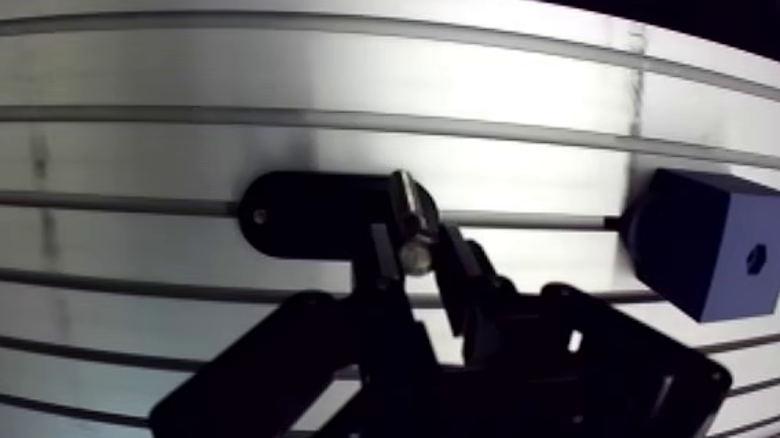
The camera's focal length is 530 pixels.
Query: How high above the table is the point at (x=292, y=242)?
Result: 1.6 centimeters.
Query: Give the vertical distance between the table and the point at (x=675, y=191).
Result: 2.6 centimeters.
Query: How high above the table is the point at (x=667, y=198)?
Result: 2.1 centimeters.
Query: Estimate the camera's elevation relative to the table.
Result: 27.1 centimeters.
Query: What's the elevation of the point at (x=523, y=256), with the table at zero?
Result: 0.0 centimeters.
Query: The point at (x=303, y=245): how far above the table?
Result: 1.7 centimeters.
